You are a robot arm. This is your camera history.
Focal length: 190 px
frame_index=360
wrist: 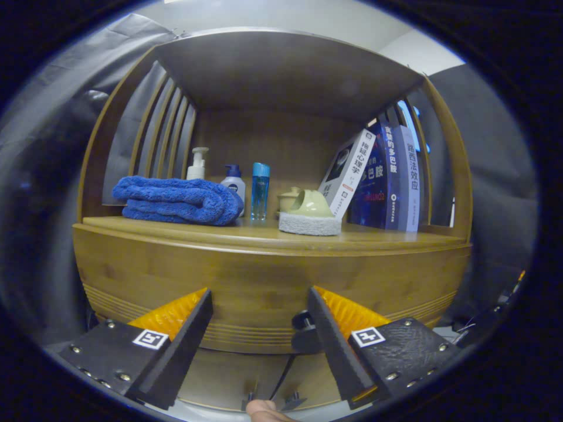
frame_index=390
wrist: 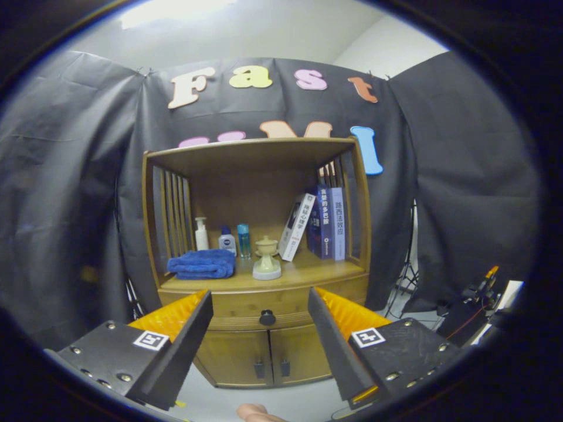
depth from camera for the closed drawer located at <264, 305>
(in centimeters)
~38.9 centimetres.

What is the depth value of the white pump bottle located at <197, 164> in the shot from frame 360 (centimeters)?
~41.6 centimetres.

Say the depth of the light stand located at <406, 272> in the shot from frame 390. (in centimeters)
~110.3 centimetres.

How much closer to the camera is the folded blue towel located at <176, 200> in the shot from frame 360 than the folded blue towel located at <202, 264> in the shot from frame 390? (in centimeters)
24.1 centimetres.

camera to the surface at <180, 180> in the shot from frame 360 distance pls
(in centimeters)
~21.6 centimetres.

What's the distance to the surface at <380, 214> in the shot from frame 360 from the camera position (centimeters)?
~36.5 centimetres.

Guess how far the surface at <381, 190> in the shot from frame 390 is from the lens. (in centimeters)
~91.0 centimetres.

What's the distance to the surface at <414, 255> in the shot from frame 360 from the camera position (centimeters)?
~16.2 centimetres.

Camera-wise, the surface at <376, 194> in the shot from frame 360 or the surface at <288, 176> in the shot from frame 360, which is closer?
The surface at <376, 194> in the shot from frame 360.

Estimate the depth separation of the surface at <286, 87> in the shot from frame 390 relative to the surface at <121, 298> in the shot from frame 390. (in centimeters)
~32.3 centimetres.

